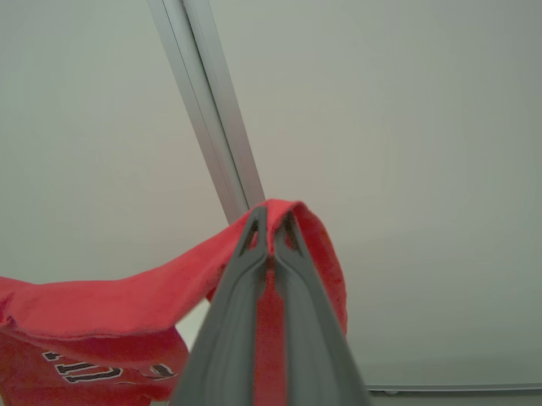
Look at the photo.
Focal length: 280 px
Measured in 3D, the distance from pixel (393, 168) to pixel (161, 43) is 0.349 m.
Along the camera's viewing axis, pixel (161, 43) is 0.353 m out.
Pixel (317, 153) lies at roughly 0.384 m from the camera.
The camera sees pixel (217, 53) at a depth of 0.354 m.
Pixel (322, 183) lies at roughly 0.401 m from the camera.
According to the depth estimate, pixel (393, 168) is 0.378 m from the camera.
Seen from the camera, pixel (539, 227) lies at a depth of 0.381 m.
